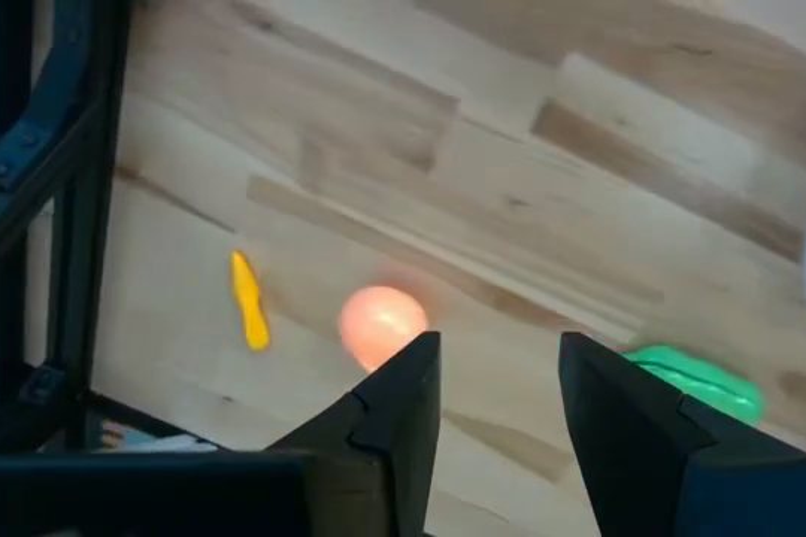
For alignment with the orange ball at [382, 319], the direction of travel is left.
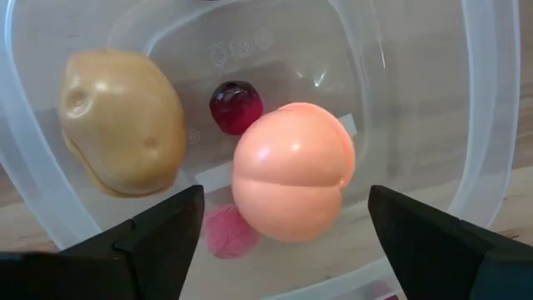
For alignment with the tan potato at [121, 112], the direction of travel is left.
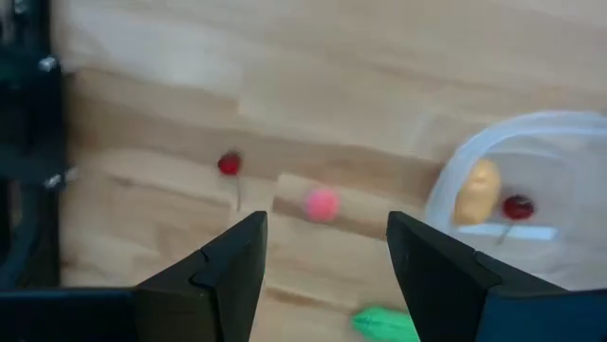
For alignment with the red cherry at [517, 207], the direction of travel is right.
